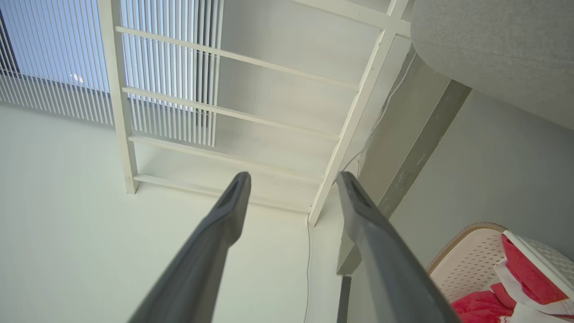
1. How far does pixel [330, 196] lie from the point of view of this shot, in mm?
Roughly 1122 millimeters
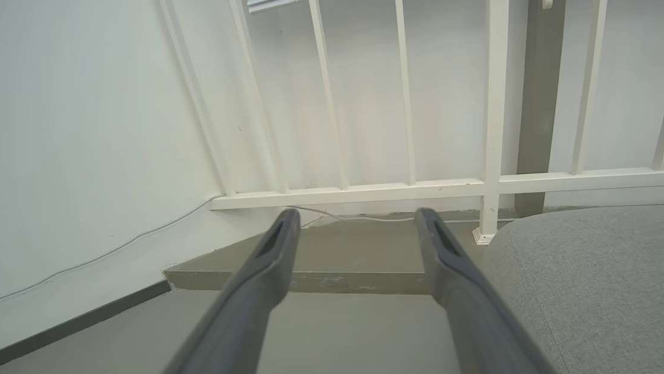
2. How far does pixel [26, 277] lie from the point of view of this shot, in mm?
Roughly 792 millimeters
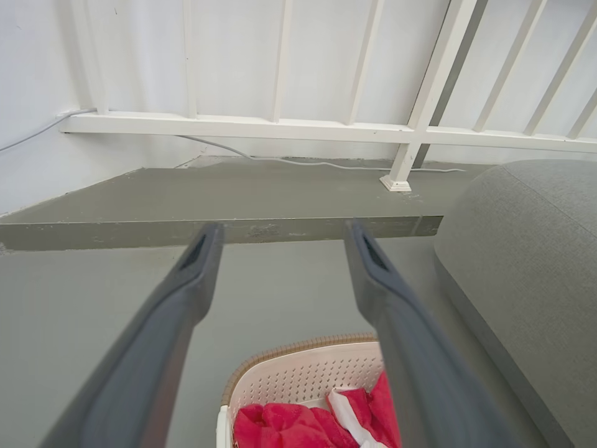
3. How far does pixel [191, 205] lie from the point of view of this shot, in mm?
Roughly 724 millimeters
